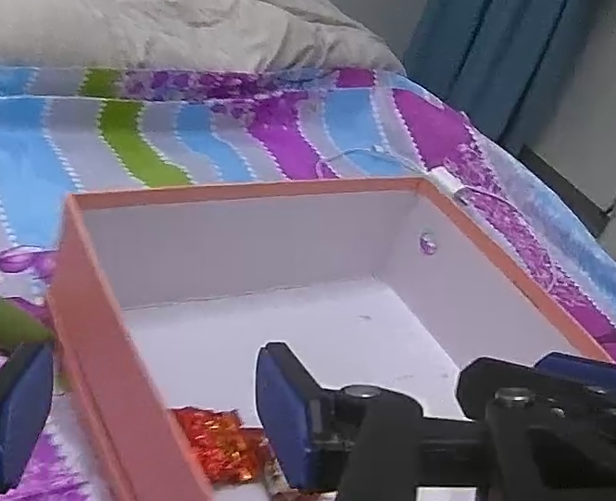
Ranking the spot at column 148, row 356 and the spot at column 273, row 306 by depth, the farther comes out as the spot at column 273, row 306.
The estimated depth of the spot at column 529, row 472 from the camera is 8.1 cm.
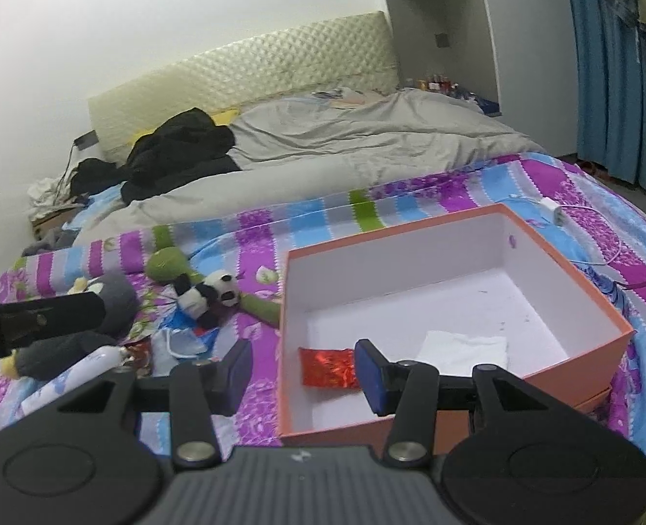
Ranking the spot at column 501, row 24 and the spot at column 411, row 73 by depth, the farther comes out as the spot at column 411, row 73.
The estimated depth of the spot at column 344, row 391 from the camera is 41.7 cm.
